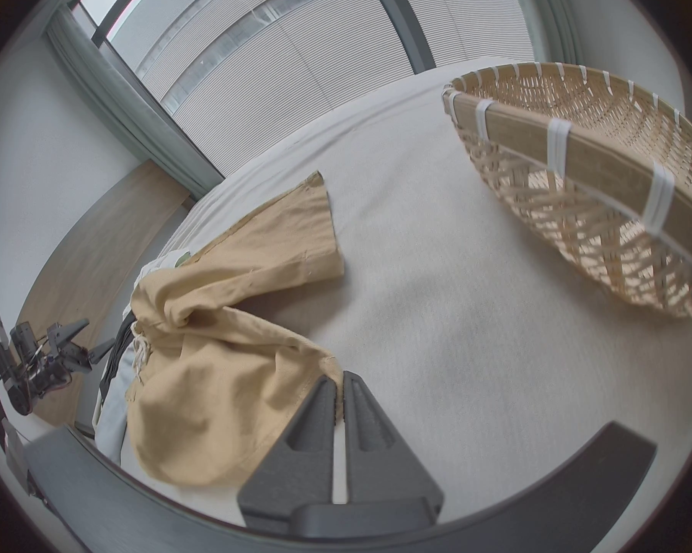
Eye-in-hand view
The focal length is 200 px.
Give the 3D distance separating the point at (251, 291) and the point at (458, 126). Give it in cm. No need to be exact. My estimate is 16 centimeters.
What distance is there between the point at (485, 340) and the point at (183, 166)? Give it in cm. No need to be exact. ~153 centimeters
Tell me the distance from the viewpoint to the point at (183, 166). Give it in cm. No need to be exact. Roughly 90 centimeters from the viewpoint.
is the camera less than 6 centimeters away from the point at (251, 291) no
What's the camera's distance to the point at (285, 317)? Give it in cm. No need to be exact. Approximately 15 centimeters.
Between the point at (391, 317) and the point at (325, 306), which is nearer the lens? Closer: the point at (391, 317)
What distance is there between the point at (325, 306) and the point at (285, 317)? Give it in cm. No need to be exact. Straight line: 4 centimeters.
